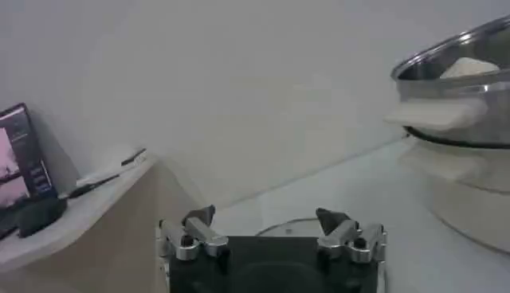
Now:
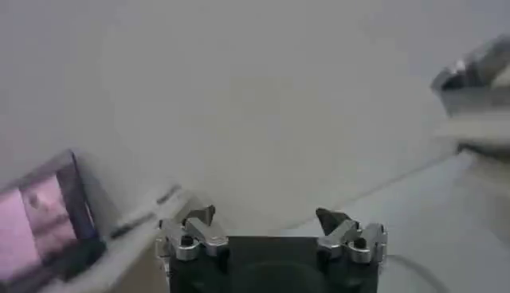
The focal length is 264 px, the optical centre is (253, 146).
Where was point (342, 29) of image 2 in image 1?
[324, 19]
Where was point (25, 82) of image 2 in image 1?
out of view
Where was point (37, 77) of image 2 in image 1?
out of view
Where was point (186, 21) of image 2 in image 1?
out of view
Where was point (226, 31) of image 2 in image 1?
out of view
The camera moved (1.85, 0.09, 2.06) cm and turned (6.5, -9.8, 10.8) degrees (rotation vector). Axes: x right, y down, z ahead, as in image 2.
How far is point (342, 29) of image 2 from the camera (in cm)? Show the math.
Match in image 1: (324, 19)
Lens distortion: small
With the camera's turn undone = (324, 19) rotated by (-6.5, 9.8, -10.8) degrees = (347, 33)
Parallax in x = 347 - 342 = 5 px, too small to triangulate
Depth by eye ≈ 55.3 cm
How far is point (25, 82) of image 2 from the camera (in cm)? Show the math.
Match in image 1: out of view, so can't triangulate
Depth by eye ≈ 69.2 cm
